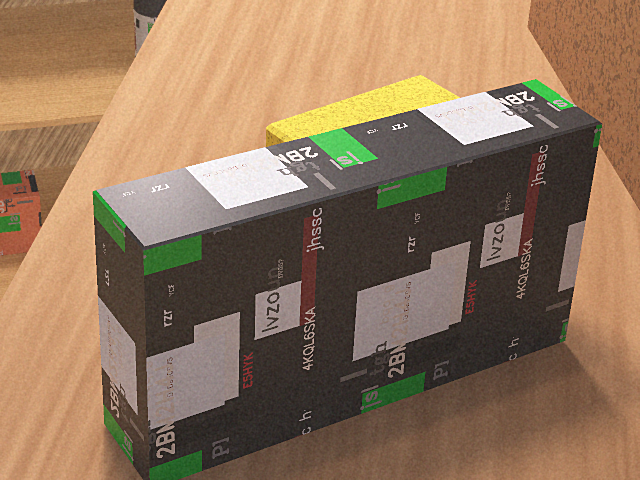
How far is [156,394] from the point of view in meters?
0.444

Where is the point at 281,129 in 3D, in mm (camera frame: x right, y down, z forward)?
(-16, -47, 617)

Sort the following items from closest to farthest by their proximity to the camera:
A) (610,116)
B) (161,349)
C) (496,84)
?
(161,349)
(610,116)
(496,84)

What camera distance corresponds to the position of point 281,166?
454 mm

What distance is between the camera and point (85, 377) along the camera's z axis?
51.1 cm

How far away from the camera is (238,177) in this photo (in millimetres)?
448

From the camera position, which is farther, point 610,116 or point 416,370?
point 610,116

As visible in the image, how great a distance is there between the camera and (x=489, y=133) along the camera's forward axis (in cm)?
47.8

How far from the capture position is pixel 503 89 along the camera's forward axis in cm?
50.5

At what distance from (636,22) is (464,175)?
18.7cm

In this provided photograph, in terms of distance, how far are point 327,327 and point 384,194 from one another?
1.93 inches

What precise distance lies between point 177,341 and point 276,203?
0.169ft

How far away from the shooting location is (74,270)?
56.5 centimetres

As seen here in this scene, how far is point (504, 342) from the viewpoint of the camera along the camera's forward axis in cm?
52.1

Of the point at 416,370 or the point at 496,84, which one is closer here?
the point at 416,370

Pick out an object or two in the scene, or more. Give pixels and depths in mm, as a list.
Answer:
- box (336, 273): 458 mm

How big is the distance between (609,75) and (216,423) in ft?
0.924

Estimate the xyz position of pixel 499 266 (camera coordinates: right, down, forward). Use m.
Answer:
(0.062, 0.009, 0.498)
